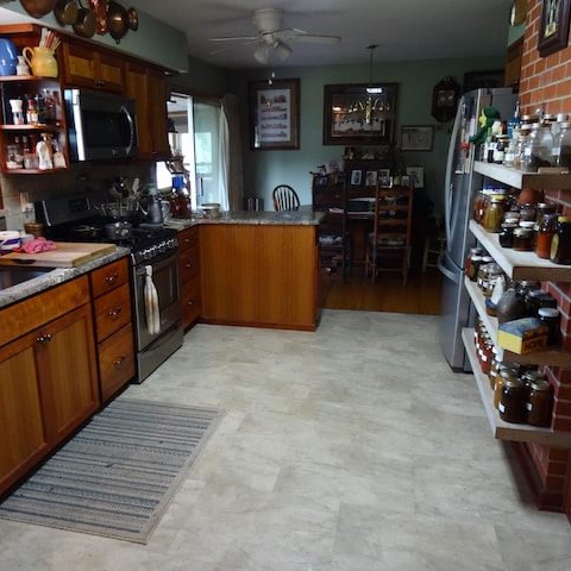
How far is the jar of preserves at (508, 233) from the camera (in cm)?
211.5
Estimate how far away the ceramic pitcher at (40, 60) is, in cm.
272.3
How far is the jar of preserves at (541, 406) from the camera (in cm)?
200.8
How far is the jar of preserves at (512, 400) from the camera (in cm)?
205.1
